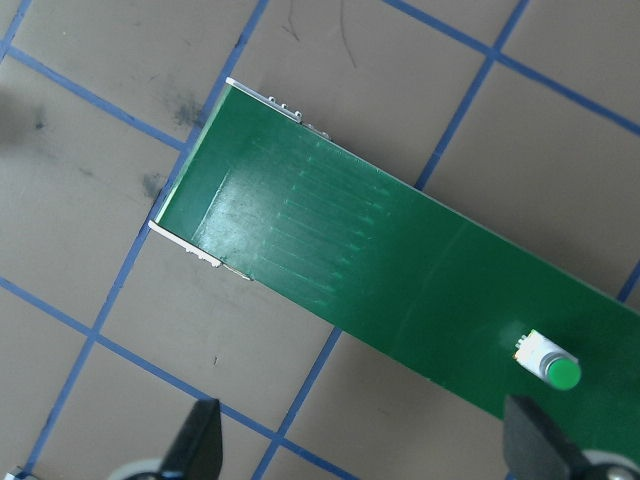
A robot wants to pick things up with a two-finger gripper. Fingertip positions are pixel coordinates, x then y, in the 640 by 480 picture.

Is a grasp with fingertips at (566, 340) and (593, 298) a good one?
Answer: No

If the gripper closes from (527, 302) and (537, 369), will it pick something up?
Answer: No

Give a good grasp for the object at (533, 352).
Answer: [[520, 392], [581, 332]]

